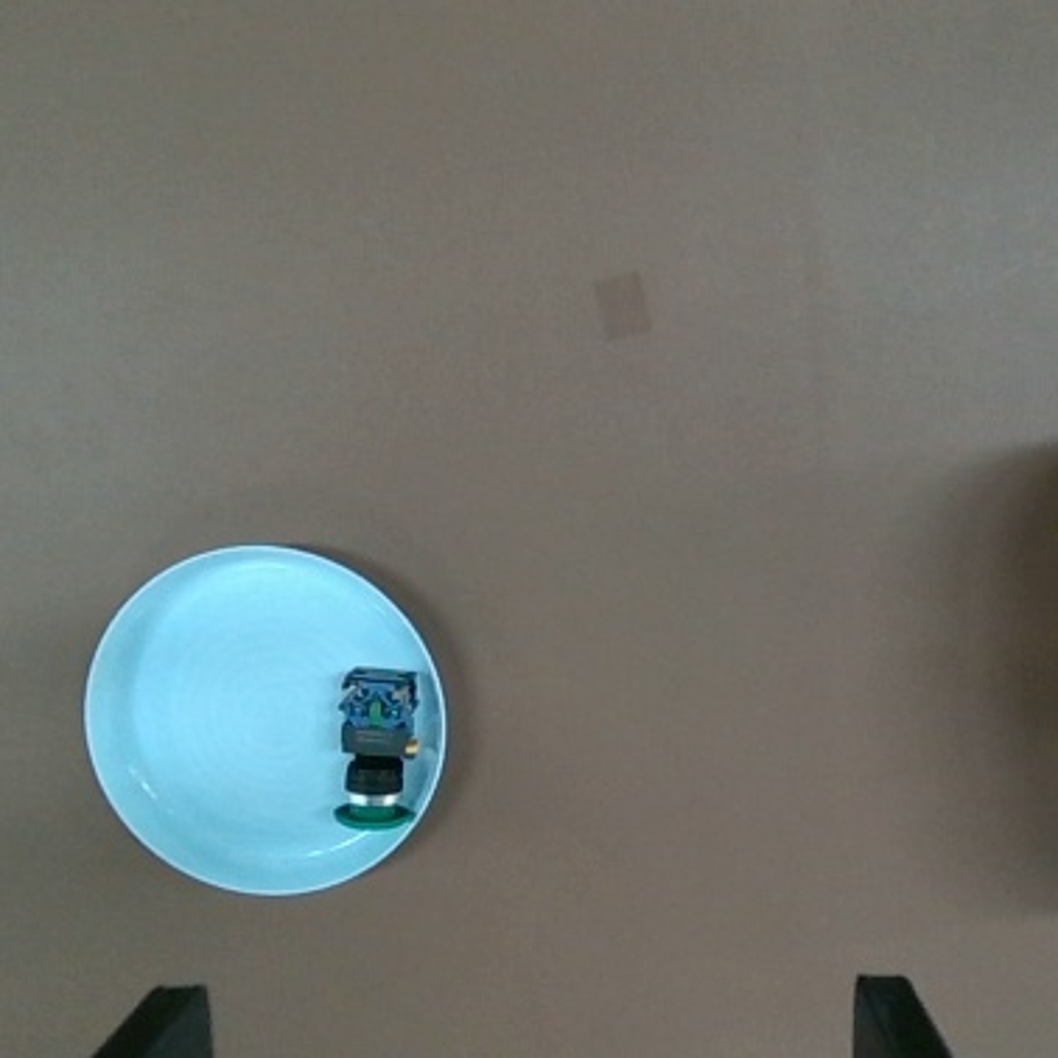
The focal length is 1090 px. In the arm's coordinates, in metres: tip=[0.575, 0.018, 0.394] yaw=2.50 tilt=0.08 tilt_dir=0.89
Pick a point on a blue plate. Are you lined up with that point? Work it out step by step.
Blue plate: at (216, 673)
Spot straight below the gripper: (590, 583)
Offset right in the image ≈ -0.194 m
Offset up in the image ≈ -0.043 m
Image right, in the arm's axes = (cos(yaw), sin(yaw)) = (cos(2.50), sin(2.50)) = (-0.801, 0.598)
Image up, in the arm's axes = (-sin(yaw), cos(yaw)) = (-0.598, -0.801)
Move = offset right · image right + offset up · image up = -0.194 · (-0.801, 0.598) + (-0.043) · (-0.598, -0.801) = (0.181, -0.082) m
Target = tip + move = (0.575, 0.018) + (0.181, -0.082) = (0.756, -0.064) m
Distance to move = √(0.181² + (-0.082)²) = 0.199 m
Lined up (within 0.02 m)? 0.199 ≥ 0.02, so no
